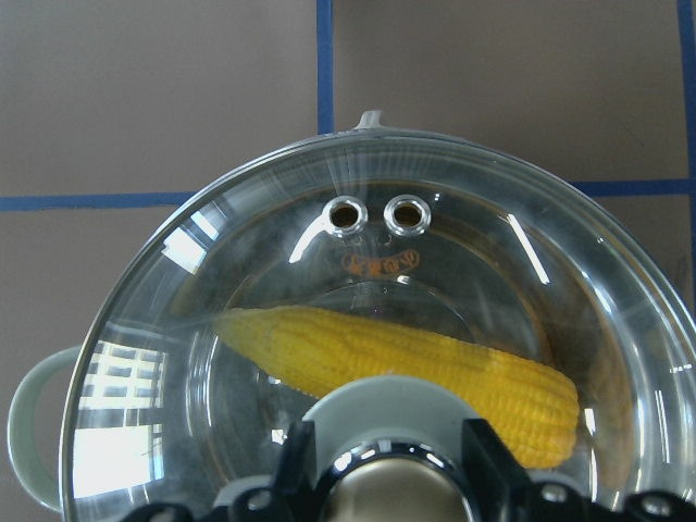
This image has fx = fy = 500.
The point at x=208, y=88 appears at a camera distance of 0.34 m.
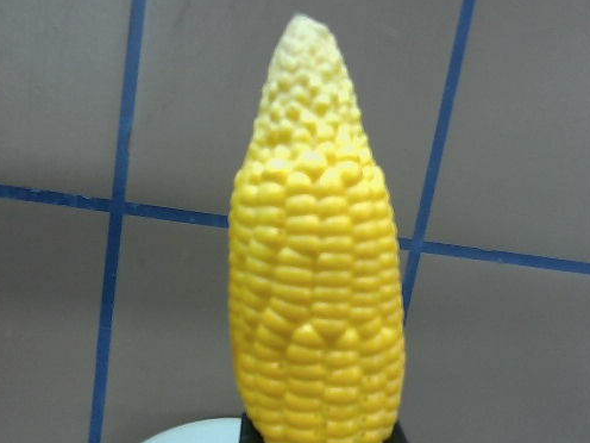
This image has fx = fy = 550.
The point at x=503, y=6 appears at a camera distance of 0.42 m.
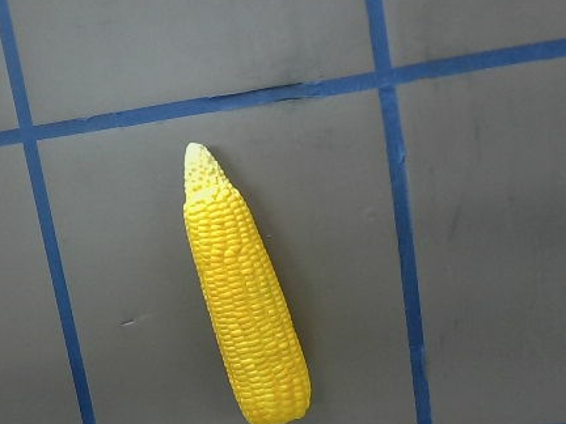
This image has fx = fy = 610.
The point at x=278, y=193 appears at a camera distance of 0.40 m.
